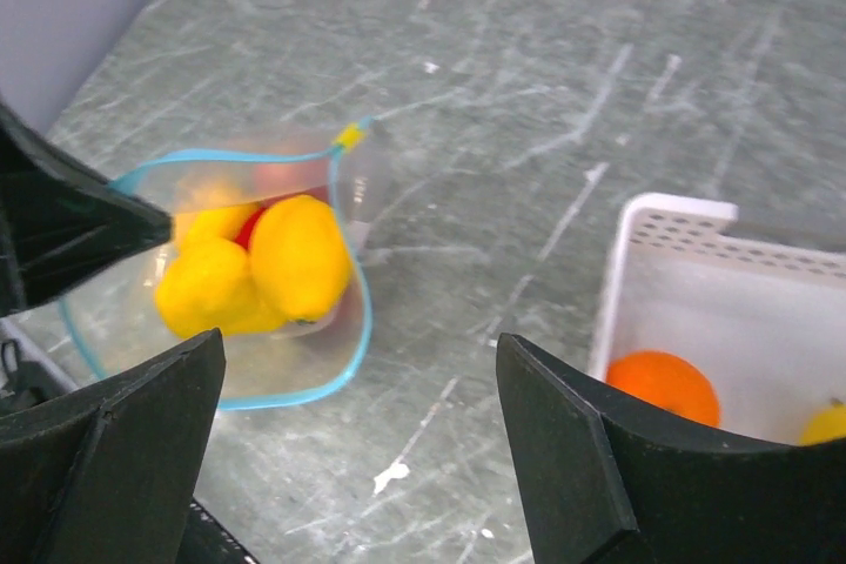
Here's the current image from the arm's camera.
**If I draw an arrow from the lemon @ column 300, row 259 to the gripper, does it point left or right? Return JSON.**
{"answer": "right"}

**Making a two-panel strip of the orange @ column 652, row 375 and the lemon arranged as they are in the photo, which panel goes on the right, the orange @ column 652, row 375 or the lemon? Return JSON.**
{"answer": "the orange"}

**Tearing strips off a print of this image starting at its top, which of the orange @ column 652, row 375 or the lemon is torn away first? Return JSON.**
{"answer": "the lemon"}

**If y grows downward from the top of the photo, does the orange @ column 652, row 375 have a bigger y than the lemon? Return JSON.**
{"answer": "yes"}

